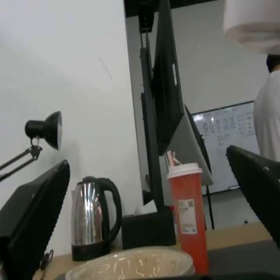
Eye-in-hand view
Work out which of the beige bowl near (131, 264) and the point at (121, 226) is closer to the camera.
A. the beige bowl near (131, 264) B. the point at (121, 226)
A
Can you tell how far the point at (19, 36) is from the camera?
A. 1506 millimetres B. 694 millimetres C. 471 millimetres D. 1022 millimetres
D
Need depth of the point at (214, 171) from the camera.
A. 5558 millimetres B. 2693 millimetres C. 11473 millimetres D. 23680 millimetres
B
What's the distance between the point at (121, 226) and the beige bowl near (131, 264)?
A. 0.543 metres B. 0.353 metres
B
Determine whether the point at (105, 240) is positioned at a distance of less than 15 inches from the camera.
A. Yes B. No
B
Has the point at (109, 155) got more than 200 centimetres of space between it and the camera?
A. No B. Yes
A
